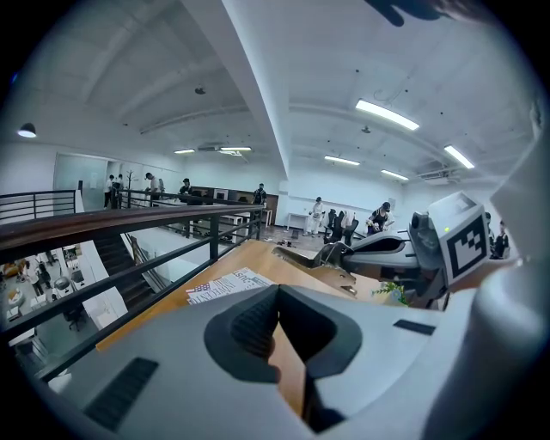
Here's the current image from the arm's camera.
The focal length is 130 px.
In this photo, of the point at (317, 192) and the white ceiling near (258, 102), the more distant one is the point at (317, 192).
From where the picture was taken, the point at (215, 276) is about 0.5 m away.
Out of the point at (340, 219) and the point at (385, 276), the one further from the camera is the point at (340, 219).
Of the point at (343, 123) and the point at (327, 168), the camera is closer to the point at (343, 123).
